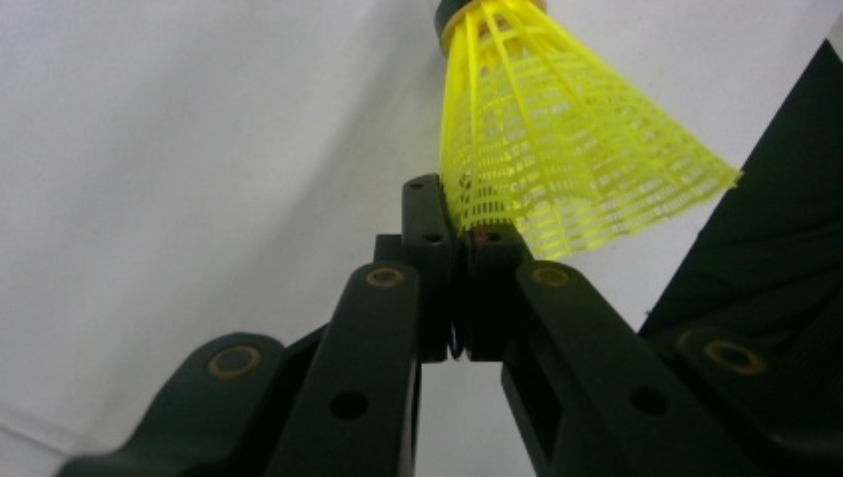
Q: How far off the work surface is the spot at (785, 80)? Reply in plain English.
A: Its height is 0.0 inches.
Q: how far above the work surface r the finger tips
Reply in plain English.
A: The tips are 1.3 inches up.
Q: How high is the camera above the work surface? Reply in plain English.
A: The camera is at 5.4 inches.
